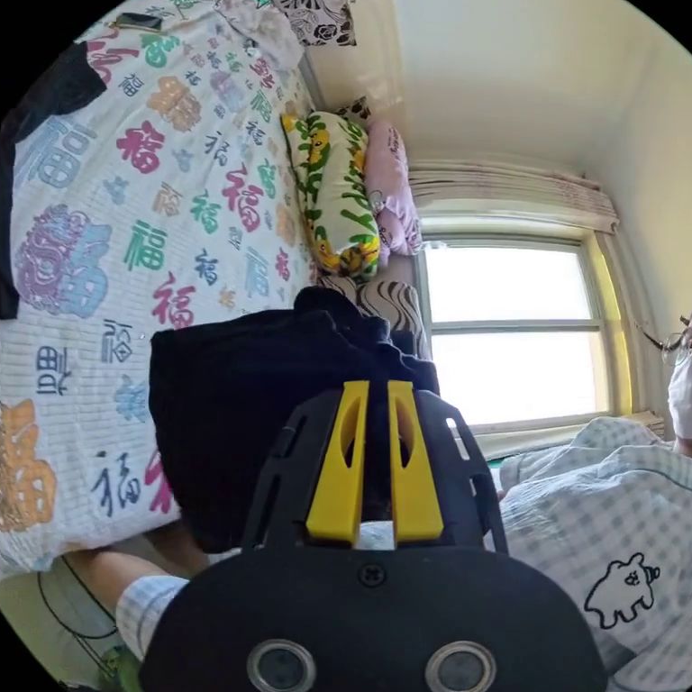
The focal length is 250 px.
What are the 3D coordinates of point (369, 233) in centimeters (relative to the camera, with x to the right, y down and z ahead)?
(10.2, -53.8, 115.6)

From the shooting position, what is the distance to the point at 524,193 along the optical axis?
143.3cm

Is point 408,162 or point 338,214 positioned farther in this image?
point 408,162

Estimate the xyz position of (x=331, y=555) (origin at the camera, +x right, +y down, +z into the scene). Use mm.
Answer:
(-5, 47, 46)

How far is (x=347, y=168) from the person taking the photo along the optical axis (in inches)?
44.34

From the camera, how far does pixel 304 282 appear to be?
1.214 metres

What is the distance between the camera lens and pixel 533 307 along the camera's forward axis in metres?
1.621

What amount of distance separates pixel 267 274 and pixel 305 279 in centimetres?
37.8

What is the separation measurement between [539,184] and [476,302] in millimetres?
1161

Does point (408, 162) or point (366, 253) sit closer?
point (366, 253)

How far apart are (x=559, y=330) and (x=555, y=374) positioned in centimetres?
36.0

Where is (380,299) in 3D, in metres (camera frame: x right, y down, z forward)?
(0.187, -0.258, 1.381)

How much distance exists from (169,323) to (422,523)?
56.8 centimetres

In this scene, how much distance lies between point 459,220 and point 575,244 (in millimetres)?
1171

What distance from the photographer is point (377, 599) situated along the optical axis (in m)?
0.035

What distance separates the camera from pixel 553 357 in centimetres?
152.8

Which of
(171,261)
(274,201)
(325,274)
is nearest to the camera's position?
(171,261)

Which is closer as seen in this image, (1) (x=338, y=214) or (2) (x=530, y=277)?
(1) (x=338, y=214)

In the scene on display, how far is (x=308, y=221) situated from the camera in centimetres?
122.1

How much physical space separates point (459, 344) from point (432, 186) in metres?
1.216

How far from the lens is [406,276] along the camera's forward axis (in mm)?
1571

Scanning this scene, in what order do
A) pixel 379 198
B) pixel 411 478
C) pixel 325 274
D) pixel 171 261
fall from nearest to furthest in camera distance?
pixel 411 478, pixel 171 261, pixel 379 198, pixel 325 274

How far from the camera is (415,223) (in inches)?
55.41
